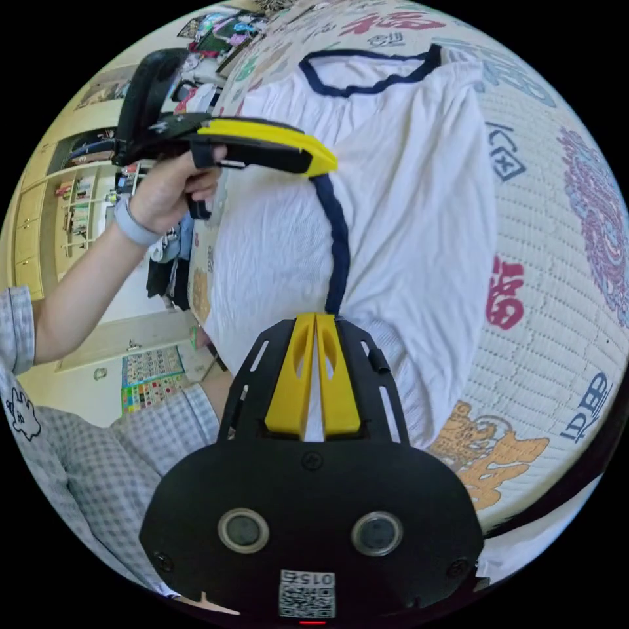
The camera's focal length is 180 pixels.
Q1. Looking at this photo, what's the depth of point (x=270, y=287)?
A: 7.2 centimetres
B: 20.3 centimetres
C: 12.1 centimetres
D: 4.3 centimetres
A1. B

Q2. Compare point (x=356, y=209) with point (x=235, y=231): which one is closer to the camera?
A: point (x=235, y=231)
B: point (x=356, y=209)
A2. B

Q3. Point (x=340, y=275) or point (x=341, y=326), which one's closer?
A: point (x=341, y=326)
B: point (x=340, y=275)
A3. A

